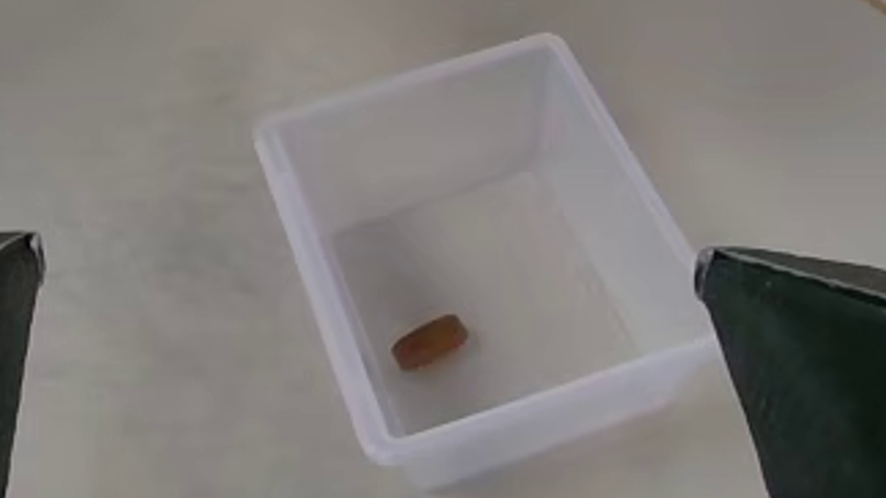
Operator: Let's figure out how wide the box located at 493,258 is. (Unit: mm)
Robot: It measures about 81 mm.
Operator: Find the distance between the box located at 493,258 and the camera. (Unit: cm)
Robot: Approximately 26.1 cm.
